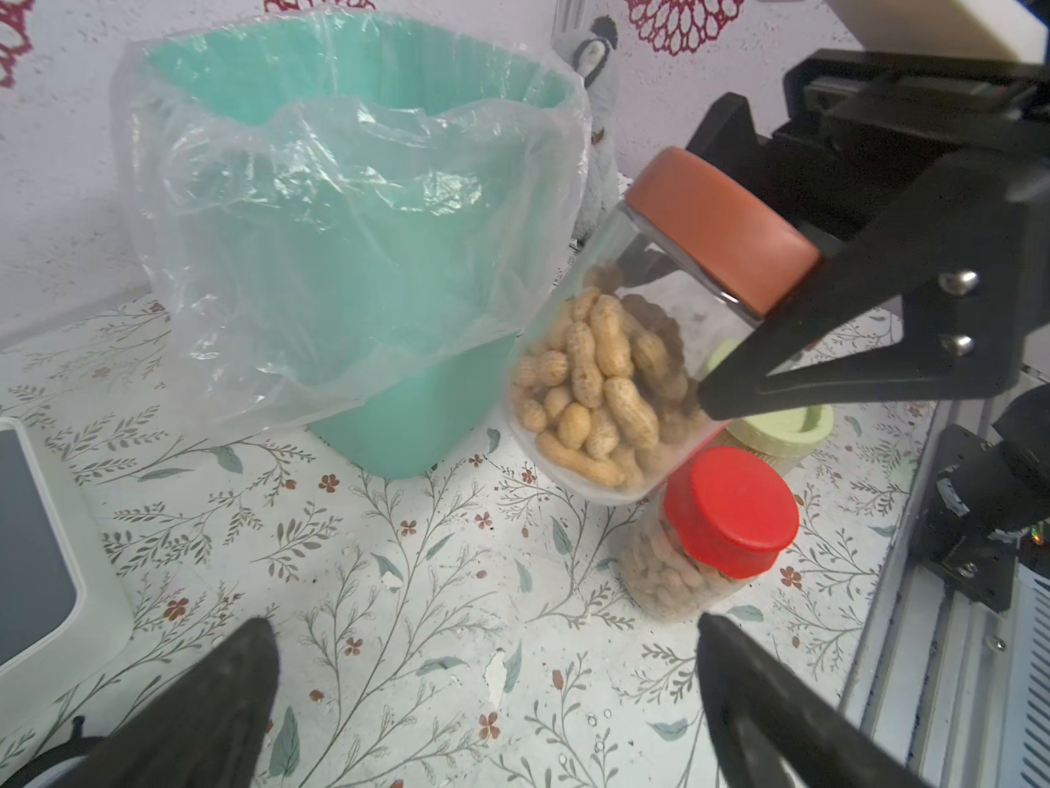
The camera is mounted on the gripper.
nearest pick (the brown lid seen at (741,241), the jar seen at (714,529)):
the brown lid
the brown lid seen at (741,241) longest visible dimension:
5.9 cm
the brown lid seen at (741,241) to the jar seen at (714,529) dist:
17.8 cm
